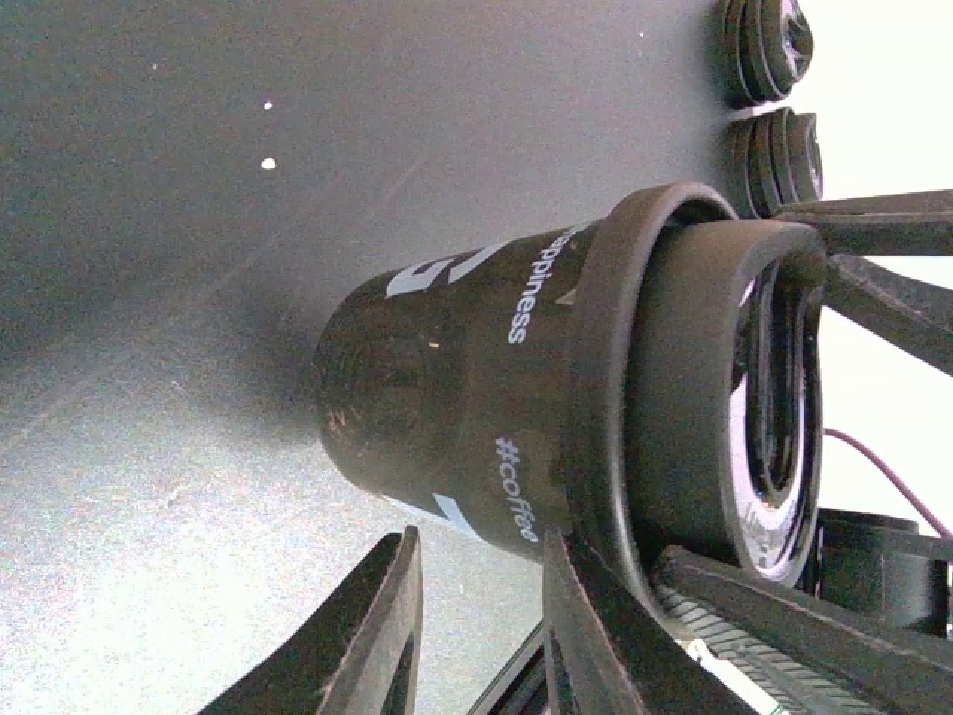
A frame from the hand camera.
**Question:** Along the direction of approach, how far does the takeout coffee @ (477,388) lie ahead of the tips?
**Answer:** 2.3 cm

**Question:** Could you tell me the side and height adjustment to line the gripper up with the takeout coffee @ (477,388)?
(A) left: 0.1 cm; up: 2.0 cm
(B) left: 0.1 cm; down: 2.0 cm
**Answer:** A

